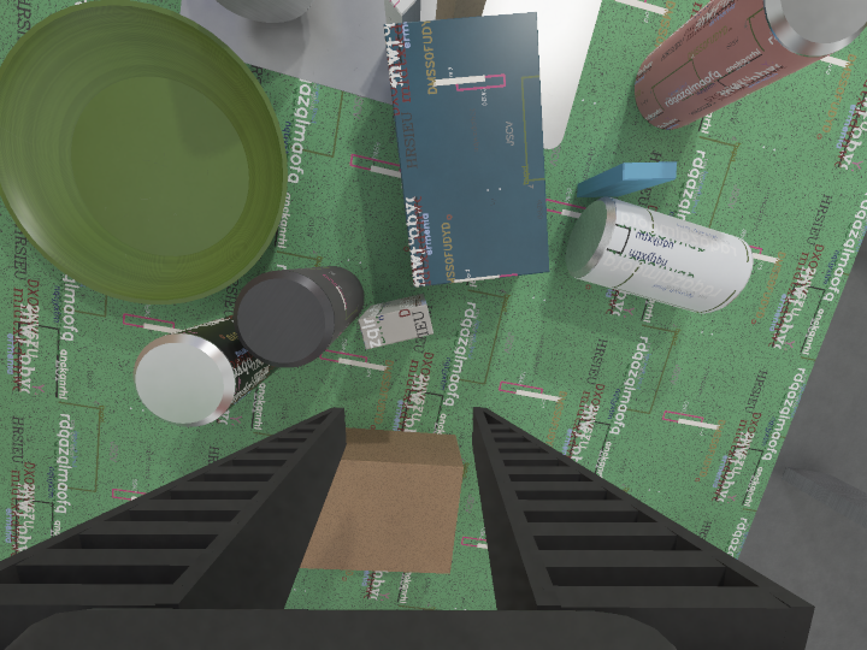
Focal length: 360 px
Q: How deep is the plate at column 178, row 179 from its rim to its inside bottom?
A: 0.9 inches
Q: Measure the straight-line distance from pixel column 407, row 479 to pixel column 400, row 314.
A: 5.6 inches
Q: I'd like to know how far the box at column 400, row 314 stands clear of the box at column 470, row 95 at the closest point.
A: 0.5 inches
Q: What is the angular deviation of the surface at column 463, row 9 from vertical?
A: 0°
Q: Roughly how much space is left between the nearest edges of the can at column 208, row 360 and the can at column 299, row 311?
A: 0.4 inches
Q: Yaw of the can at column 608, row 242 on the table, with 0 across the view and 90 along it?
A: 15°
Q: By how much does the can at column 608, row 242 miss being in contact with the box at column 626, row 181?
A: 0.2 inches
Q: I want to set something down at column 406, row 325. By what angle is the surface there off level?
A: 0°
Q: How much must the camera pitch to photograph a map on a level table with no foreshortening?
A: 11°
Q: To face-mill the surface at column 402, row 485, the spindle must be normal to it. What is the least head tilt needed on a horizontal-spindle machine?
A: 90°
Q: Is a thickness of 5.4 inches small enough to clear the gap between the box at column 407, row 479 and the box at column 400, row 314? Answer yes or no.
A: No
